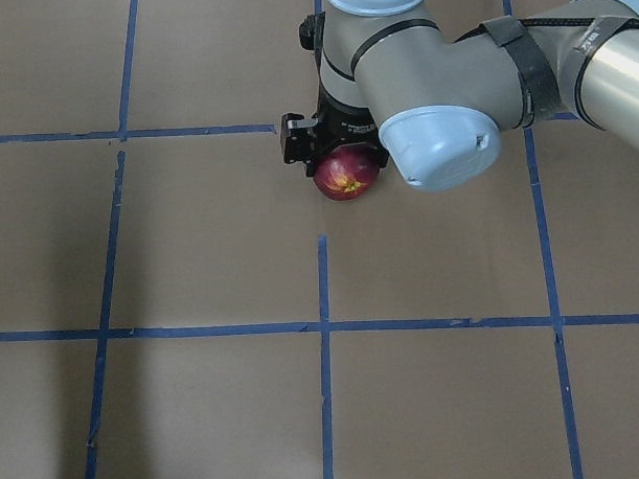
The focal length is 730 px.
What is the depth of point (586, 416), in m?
0.736
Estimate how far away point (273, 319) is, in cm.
79.5
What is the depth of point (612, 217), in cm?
82.2
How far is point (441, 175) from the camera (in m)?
0.518
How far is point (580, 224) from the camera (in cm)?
82.2
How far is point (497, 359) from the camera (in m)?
0.765
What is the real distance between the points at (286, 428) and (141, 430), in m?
0.148
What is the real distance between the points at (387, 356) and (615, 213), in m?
0.304
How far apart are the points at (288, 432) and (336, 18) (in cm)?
43.2
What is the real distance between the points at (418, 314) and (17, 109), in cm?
54.8
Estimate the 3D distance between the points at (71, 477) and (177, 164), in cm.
34.9
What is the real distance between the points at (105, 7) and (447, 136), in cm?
63.2
